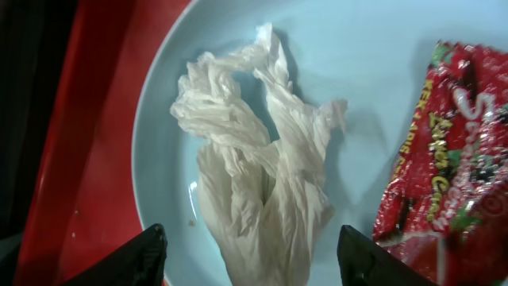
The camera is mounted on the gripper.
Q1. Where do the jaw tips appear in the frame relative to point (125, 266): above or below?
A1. The jaw tips appear above point (125, 266) in the frame.

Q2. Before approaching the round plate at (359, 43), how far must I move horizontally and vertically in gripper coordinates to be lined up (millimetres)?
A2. The alignment correction needed for the round plate at (359, 43) in gripper coordinates is 40 mm right and 65 mm up.

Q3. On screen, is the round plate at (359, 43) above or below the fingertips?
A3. The round plate at (359, 43) appears above the fingertips in the photo.

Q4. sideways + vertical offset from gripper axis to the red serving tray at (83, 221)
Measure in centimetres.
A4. It's 10.1 cm left and 3.6 cm down in the gripper's frame.

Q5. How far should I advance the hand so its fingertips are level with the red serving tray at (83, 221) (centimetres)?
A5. 4.8 cm forward.

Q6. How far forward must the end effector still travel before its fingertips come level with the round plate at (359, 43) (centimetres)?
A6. Approx. 3.0 cm.

